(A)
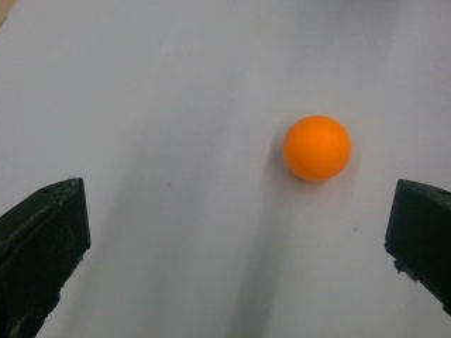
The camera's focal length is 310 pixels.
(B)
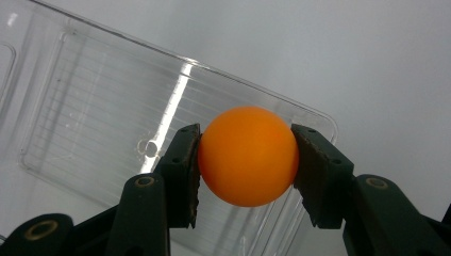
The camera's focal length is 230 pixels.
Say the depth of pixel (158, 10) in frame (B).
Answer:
21.6cm.
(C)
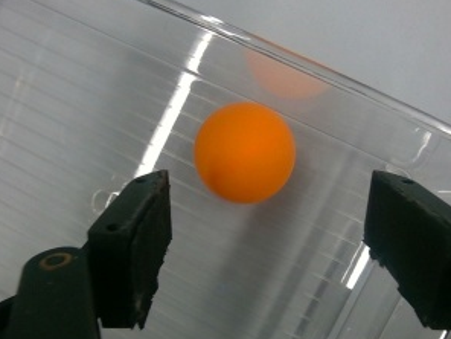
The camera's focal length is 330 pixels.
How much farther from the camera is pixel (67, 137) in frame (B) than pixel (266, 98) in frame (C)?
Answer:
7.5cm.
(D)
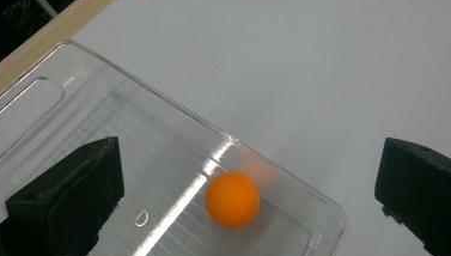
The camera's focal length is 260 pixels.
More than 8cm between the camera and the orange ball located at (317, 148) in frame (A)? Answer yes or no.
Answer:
Yes.
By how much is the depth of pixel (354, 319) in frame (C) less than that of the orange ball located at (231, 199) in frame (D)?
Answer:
2.7cm.
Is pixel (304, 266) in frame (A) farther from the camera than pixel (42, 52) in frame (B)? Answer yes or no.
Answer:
No.
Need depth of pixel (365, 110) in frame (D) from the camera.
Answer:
23.6cm.
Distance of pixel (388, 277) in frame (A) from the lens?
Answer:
18.2cm.
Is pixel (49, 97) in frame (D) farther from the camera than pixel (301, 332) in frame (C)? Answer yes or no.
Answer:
Yes.
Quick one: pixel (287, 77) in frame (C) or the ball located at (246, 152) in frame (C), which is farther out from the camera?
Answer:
Pixel (287, 77) in frame (C).
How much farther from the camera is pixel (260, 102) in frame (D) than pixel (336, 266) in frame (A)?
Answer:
6.9cm.
